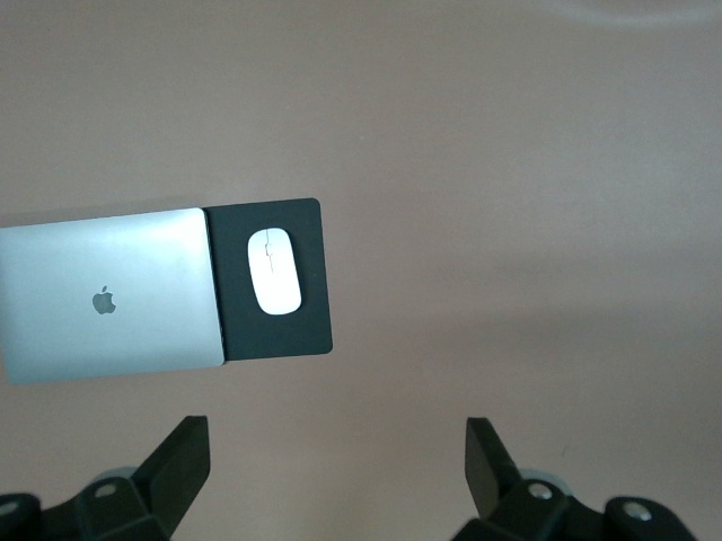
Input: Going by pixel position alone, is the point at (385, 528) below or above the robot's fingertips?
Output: Below.
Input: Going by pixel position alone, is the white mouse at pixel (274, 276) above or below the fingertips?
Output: Above.
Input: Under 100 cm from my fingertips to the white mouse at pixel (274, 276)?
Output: Yes.
